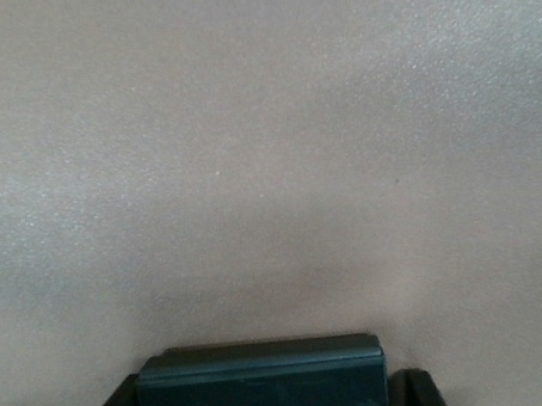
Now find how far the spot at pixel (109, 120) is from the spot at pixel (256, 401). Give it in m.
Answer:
0.090
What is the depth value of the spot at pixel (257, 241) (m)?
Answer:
0.137
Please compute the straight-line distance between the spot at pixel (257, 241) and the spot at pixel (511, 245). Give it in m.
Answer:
0.076
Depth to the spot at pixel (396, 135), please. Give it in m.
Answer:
0.131
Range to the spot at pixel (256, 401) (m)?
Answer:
0.126
